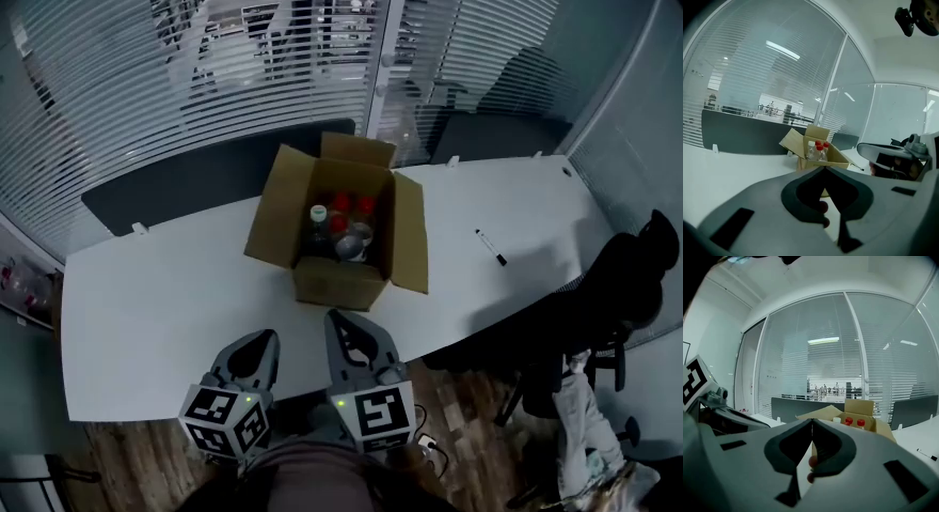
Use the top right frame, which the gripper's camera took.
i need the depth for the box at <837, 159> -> 377 mm
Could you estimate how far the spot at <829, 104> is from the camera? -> 727 mm
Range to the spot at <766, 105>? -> 495 mm
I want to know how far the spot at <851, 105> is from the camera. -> 932 mm
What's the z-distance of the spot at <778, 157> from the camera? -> 536 mm
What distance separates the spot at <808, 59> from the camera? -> 508 mm
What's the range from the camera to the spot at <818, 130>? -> 533 mm
